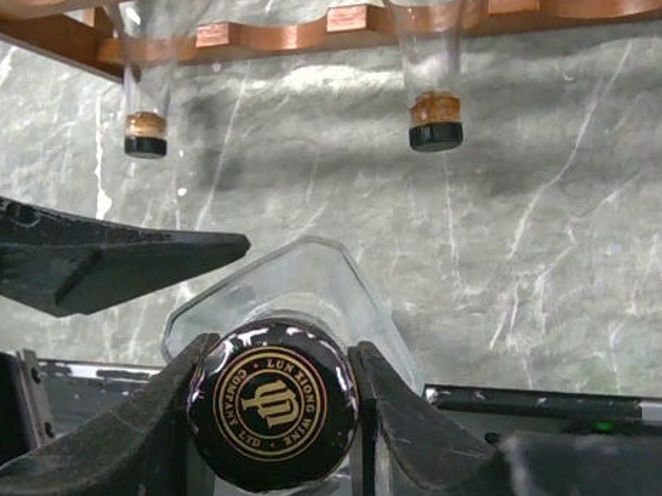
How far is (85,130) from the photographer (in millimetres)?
511

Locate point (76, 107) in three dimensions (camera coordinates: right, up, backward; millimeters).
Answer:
(-213, 117, -515)

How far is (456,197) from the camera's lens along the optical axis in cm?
38.3

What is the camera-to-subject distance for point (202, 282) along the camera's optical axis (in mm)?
456

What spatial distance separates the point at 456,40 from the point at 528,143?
7.4cm

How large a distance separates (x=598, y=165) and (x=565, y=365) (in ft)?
0.374

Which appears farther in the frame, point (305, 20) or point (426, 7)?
point (305, 20)

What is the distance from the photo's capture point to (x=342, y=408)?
0.111 metres

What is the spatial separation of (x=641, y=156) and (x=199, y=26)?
0.933ft

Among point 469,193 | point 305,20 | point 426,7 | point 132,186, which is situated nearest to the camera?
point 426,7

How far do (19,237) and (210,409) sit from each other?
0.311 ft

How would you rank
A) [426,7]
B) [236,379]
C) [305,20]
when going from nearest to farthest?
[236,379] < [426,7] < [305,20]

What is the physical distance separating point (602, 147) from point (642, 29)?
6.6 cm

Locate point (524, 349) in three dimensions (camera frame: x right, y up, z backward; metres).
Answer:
(0.113, -0.060, -0.364)

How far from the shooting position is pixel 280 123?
0.434 m

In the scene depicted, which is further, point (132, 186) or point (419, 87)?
point (132, 186)

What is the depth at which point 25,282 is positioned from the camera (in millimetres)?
189

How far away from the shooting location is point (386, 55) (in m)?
0.403

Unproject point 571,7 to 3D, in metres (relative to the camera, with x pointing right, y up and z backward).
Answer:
(0.127, 0.127, -0.335)

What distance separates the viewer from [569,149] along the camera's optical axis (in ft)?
1.171

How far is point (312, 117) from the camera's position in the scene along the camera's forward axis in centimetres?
42.5

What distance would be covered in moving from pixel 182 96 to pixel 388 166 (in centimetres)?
17.5

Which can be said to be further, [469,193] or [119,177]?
[119,177]
